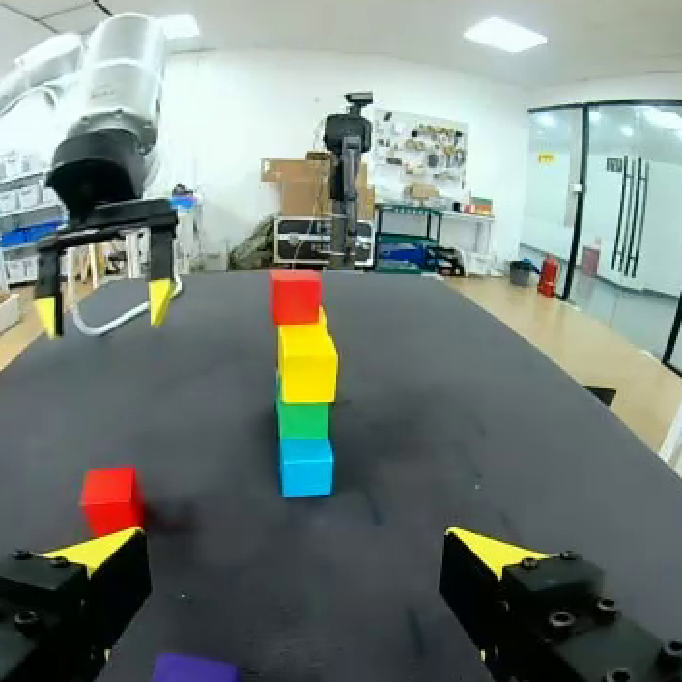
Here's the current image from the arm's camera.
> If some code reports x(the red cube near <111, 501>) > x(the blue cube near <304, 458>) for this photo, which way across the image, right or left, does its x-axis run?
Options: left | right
left
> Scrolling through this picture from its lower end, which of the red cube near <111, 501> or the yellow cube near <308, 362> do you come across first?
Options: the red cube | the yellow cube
the red cube
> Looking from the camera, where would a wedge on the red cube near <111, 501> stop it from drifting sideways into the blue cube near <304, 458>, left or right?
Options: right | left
right
